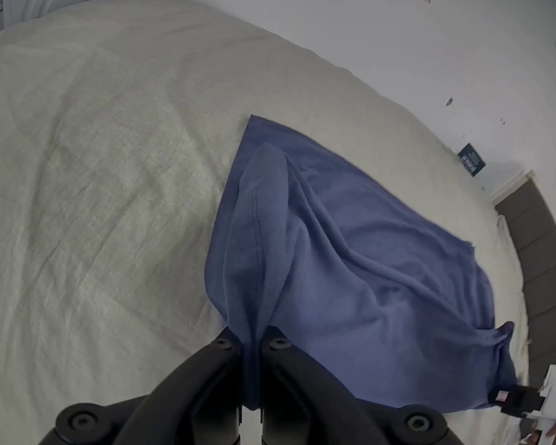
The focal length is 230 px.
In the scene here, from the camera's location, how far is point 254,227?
0.15 metres

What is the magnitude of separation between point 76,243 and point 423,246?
0.42 metres

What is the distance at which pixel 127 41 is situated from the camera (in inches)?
11.00

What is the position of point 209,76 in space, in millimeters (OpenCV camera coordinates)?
(-99, -228, 302)

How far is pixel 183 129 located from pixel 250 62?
11.08 inches

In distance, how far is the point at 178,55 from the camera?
1.009 feet

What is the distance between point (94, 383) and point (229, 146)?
25.2 cm

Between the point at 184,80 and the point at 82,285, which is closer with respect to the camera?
the point at 82,285

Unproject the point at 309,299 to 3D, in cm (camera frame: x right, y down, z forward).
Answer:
(2.7, 6.4, 18.4)

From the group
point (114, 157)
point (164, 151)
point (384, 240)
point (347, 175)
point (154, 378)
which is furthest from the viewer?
point (347, 175)

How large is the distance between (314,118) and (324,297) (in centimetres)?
28.8

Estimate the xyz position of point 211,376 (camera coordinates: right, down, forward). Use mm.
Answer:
(-21, 53, 65)

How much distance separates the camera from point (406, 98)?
80.1cm

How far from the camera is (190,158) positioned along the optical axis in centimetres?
21.3

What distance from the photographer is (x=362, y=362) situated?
0.19 meters

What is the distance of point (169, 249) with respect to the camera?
165 millimetres

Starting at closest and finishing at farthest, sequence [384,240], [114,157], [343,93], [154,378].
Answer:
[154,378]
[114,157]
[384,240]
[343,93]

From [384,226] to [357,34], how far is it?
83.7cm

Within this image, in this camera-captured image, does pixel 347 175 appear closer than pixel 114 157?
No

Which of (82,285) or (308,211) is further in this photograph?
(308,211)

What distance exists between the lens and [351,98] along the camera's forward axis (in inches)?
20.50

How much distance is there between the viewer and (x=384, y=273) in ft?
0.79

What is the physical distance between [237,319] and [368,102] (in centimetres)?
67.5
